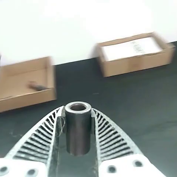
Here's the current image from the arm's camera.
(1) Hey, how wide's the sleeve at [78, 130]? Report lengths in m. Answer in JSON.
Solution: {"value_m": 0.02}
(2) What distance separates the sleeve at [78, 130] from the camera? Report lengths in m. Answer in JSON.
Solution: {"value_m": 0.12}
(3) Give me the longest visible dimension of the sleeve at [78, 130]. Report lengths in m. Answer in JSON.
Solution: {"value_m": 0.04}
